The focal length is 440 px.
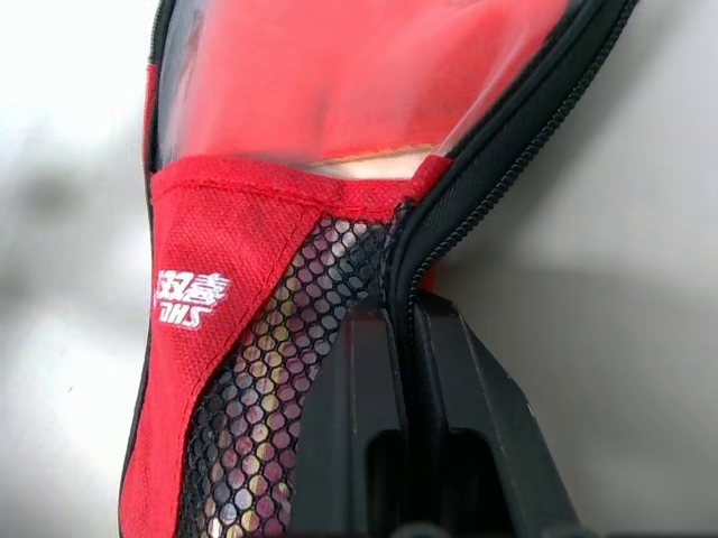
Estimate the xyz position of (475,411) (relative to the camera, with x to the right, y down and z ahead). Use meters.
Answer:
(0.017, 0.020, 0.063)

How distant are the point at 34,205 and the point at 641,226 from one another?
0.313 metres

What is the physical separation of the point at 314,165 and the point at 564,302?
76 mm

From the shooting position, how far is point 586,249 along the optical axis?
109 millimetres

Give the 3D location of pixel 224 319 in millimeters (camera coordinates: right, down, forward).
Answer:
(-30, 12, 102)

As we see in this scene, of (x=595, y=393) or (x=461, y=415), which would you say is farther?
(x=595, y=393)

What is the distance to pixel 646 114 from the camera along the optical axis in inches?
4.29

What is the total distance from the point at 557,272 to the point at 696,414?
0.041m

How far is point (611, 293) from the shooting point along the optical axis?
0.105 meters

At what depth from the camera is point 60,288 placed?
0.234m

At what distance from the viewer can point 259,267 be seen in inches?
4.11

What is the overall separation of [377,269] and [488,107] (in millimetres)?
39

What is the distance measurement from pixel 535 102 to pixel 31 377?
0.259 m

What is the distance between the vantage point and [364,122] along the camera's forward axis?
124 mm

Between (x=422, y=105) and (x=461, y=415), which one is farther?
(x=422, y=105)

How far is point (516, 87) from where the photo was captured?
0.268 feet

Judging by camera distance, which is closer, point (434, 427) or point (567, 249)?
point (434, 427)

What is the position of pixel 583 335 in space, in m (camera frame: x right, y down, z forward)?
(0.055, 0.016, 0.105)

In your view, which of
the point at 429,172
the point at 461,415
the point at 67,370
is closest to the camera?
the point at 461,415

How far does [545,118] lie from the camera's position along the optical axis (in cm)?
8.3

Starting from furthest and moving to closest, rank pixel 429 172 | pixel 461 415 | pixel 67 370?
pixel 67 370 > pixel 429 172 > pixel 461 415

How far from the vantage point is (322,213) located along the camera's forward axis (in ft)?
0.354

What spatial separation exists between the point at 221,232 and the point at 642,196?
10.3 cm
